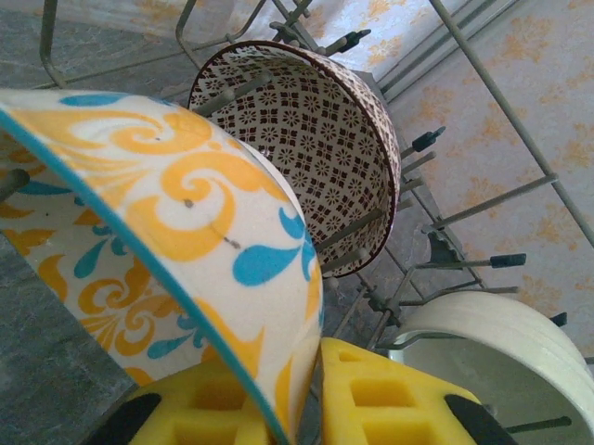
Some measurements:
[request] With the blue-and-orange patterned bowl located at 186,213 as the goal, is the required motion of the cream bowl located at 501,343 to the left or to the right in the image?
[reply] left
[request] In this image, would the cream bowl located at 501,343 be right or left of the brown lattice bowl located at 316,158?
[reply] right
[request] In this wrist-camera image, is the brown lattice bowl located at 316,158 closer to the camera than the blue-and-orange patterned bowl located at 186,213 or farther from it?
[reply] farther
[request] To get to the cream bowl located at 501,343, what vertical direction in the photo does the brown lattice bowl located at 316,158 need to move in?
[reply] down
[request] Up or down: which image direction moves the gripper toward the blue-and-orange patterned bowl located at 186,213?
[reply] up
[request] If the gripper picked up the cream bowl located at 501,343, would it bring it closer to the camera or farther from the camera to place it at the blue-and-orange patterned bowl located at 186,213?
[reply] closer
